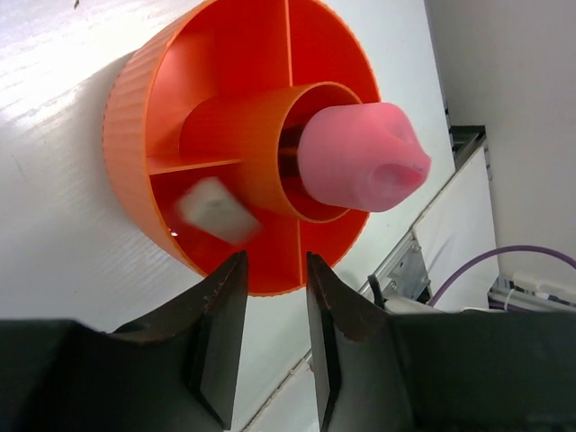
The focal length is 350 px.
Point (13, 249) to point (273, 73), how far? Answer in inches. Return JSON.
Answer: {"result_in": 6.5}
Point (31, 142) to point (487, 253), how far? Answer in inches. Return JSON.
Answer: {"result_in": 18.1}
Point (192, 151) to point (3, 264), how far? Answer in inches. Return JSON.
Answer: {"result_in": 4.5}
